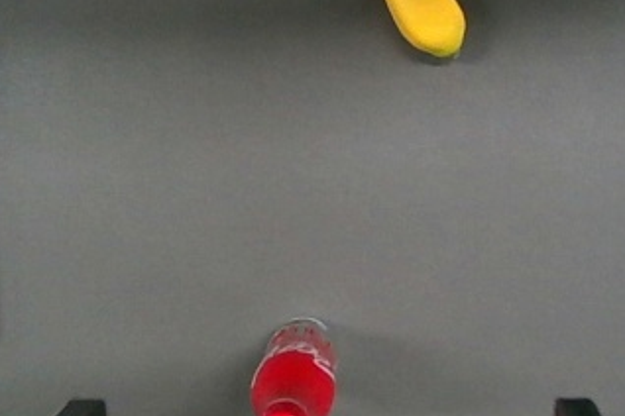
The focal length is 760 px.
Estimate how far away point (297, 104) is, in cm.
58.2
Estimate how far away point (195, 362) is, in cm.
57.6
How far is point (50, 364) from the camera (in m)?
0.572
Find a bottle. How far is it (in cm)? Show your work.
Position in the image: (293, 379)
Edges: (250, 389), (333, 389)
Size in the image = 333 − 250 = 83 px
True size ≈ 5.0 cm
Depth = focal length × true size / size in the image = 760 × 5.0 / 83 = 45.8 cm
